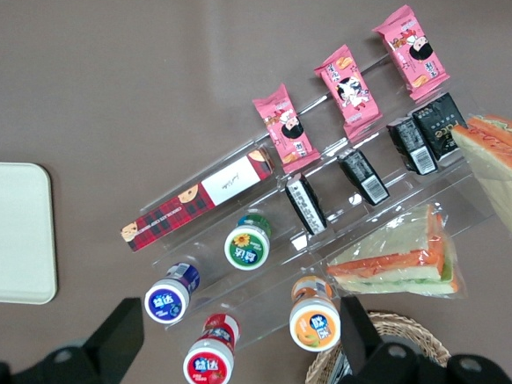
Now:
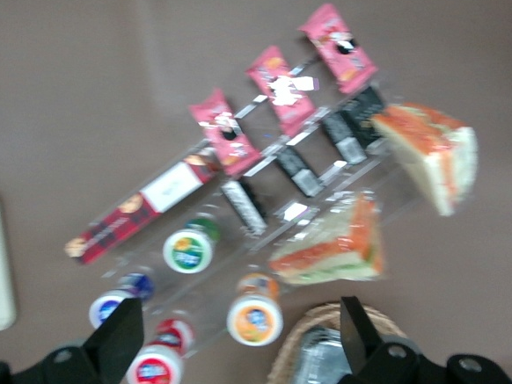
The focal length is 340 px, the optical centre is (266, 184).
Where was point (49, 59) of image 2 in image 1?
[114, 42]
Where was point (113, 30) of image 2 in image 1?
[179, 17]
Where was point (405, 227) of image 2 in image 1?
[458, 242]
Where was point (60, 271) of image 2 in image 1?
[105, 252]
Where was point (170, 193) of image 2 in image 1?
[229, 187]
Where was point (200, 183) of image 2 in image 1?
[259, 179]
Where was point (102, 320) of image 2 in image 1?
[154, 307]
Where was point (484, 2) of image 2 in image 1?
out of view
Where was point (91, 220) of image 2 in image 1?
[143, 207]
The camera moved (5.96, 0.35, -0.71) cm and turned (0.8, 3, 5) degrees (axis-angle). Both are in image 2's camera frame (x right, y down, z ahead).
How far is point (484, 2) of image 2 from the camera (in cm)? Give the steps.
Match in image 1: out of view, so can't triangulate
Depth by eye ≈ 53.6 cm
